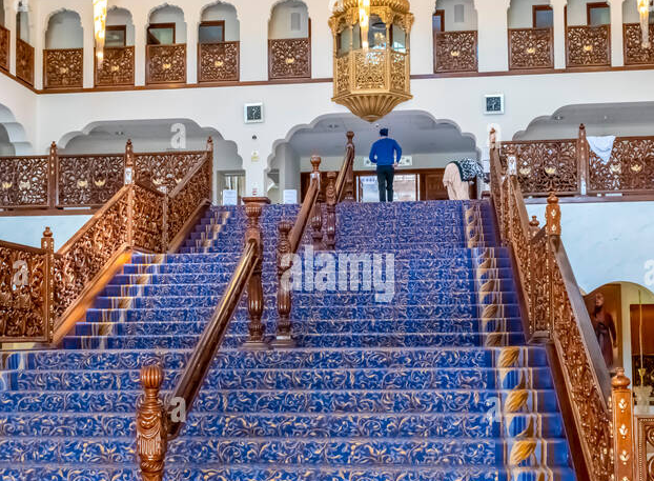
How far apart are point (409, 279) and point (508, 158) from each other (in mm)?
2985

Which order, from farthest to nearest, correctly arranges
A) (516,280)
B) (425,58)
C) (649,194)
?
(425,58) → (649,194) → (516,280)

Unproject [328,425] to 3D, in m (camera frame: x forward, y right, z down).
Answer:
(5.26, 0.01, 1.15)

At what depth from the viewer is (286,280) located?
6.77m

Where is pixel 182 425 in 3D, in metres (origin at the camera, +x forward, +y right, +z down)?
(4.57, -0.78, 0.99)

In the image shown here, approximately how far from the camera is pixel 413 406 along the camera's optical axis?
5467 millimetres

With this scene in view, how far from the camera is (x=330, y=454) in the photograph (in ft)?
16.3

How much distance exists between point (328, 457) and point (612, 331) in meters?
3.31

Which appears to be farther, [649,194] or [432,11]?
[432,11]

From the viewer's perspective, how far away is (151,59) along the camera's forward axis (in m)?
15.3

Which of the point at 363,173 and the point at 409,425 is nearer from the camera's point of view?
the point at 409,425

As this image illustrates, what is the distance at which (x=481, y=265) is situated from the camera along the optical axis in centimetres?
868

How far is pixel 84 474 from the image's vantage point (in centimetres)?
481

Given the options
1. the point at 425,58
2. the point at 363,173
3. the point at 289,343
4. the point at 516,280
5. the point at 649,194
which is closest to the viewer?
the point at 289,343

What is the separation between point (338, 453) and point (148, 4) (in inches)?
480

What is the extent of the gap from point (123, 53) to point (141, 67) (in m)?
0.43

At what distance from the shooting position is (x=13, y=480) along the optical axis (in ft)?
16.0

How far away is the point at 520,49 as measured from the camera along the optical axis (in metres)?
14.4

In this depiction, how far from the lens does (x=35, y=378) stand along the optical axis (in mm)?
6100

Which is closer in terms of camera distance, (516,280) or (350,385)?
(350,385)

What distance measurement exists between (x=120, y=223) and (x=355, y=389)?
14.5 feet

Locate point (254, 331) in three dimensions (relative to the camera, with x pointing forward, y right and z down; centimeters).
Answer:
(665, -56, 70)

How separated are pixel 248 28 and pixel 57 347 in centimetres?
935
